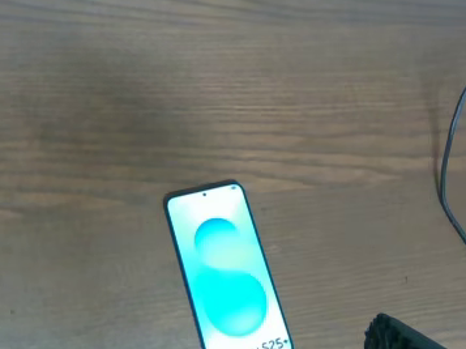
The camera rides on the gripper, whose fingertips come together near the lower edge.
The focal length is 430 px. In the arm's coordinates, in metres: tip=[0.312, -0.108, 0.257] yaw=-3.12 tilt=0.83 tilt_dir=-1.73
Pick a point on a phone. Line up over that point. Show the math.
Phone: at (227, 280)
Going straight down, the gripper lands at: (111, 340)
Gap right in the picture ~ 0.094 m
Gap up in the picture ~ 0.050 m
Picture right, in the arm's axes = (cos(yaw), sin(yaw)) = (cos(-3.12), sin(-3.12)) = (-1.000, -0.022)
Picture up, in the arm's axes = (-sin(yaw), cos(yaw)) = (0.022, -1.000)
Move = gap right * picture right + gap up * picture up = 0.094 * (-1.000, -0.022) + 0.050 * (0.022, -1.000) = (-0.093, -0.052) m
Goal = tip + move = (0.312, -0.108) + (-0.093, -0.052) = (0.219, -0.160) m
Length of the move = sqrt((-0.093)**2 + (-0.052)**2) = 0.107 m
Lined up before the move (within 0.02 m)? 0.107 >= 0.02, so no
